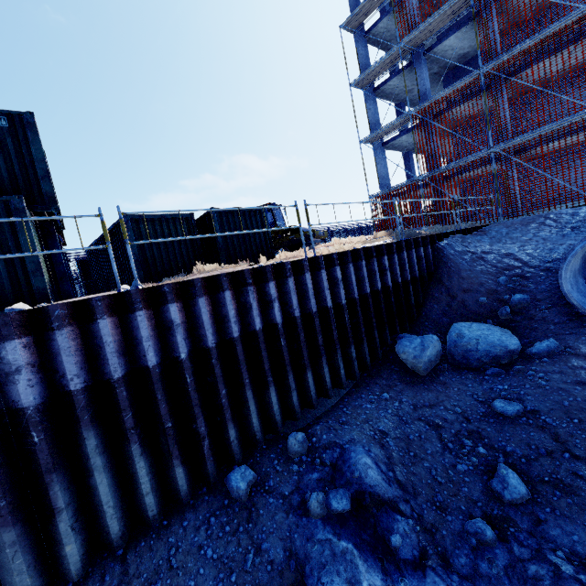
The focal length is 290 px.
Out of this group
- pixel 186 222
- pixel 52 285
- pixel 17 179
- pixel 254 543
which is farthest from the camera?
pixel 186 222

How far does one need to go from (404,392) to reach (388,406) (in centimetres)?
61

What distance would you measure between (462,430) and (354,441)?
2.07 meters

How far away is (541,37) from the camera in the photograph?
13.1 meters

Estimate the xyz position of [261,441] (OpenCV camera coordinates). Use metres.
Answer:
(-0.62, 2.92, 5.75)

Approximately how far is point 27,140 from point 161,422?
8.40 metres

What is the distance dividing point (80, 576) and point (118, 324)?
3.43 metres

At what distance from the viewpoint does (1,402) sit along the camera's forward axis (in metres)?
3.74

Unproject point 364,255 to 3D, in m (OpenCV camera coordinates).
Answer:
(1.99, -1.05, 8.11)

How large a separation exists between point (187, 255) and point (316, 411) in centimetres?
749

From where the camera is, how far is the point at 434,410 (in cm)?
611

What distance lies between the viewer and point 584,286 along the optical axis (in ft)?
24.1

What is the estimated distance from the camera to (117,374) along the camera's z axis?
4379mm

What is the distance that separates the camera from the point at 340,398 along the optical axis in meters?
6.93

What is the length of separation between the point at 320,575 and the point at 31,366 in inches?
186

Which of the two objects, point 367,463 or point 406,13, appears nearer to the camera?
point 367,463

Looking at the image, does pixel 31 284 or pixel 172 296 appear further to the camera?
pixel 31 284

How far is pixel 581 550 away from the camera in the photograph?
373 centimetres

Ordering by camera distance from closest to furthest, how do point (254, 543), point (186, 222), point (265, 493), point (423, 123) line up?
point (254, 543)
point (265, 493)
point (186, 222)
point (423, 123)

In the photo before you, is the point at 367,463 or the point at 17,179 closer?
the point at 367,463

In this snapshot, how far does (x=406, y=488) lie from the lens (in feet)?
16.0

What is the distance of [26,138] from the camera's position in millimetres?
7727

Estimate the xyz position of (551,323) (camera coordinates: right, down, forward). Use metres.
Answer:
(6.35, 0.75, 7.19)
